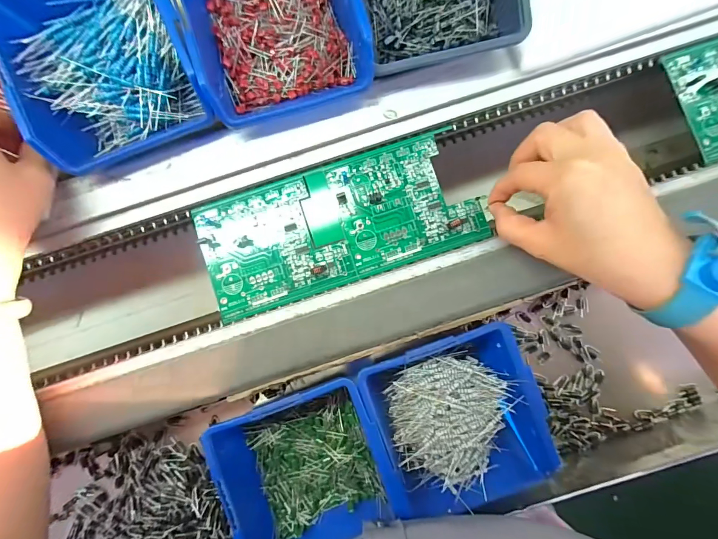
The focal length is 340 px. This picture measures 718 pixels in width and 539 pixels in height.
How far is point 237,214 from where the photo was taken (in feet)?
0.91

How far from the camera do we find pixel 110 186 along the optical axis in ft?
0.87

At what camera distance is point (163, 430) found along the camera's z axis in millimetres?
308

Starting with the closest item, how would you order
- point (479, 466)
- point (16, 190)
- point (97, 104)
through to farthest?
point (16, 190), point (97, 104), point (479, 466)

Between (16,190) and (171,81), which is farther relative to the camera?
(171,81)

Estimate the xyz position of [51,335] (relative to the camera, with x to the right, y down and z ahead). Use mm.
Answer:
(-326, 71, 364)

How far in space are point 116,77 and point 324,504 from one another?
369 mm

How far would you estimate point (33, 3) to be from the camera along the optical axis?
242 mm

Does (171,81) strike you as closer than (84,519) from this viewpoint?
Yes

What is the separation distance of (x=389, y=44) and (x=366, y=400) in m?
0.28

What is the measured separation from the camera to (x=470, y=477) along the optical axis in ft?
0.90

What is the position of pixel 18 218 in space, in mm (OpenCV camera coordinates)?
(-221, -33, 222)

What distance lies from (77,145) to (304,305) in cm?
20.7

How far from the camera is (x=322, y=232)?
27.4cm

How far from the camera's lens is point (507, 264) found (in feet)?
0.86

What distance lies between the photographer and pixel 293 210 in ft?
0.91

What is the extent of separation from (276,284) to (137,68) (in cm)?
18.4

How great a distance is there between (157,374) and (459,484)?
0.820 feet

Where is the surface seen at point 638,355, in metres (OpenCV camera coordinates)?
(0.321, 0.099, 0.394)

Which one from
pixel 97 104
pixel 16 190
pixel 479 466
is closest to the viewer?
pixel 16 190

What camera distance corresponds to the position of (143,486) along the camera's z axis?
302 millimetres

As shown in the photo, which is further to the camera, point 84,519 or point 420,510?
point 84,519

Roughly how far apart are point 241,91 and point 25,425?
0.28m
